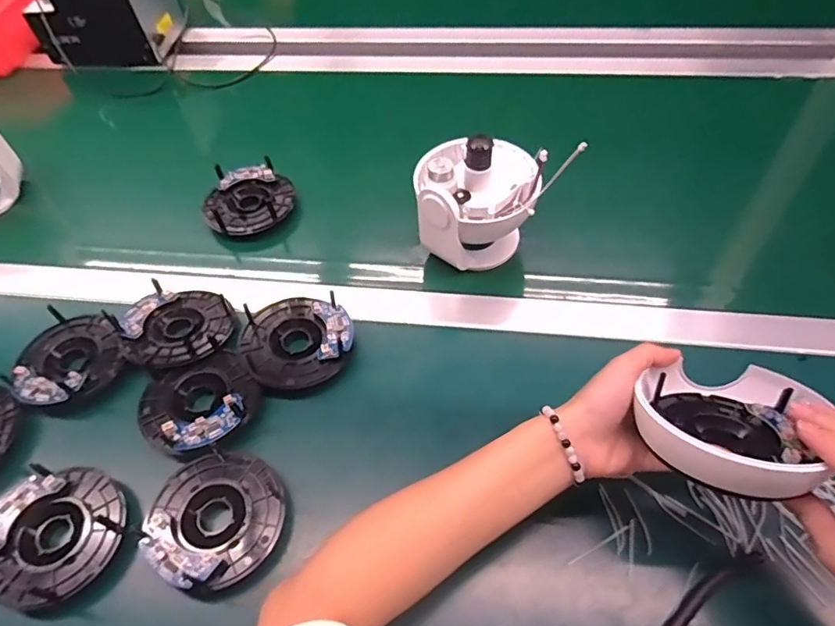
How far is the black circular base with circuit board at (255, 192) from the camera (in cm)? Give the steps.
Edge pixels: (202, 205), (295, 205)
Actual size ~ 10.4 cm
Size in the image = 295 - 202 = 93 px
Focal length ~ 530 px
Depth = focal length * actual size / size in the image = 530 * 10.4 / 93 = 59.3 cm
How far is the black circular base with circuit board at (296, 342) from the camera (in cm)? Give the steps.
Edge pixels: (238, 342), (354, 342)
Actual size ~ 10.4 cm
Size in the image = 354 - 238 = 116 px
Depth = focal length * actual size / size in the image = 530 * 10.4 / 116 = 47.5 cm
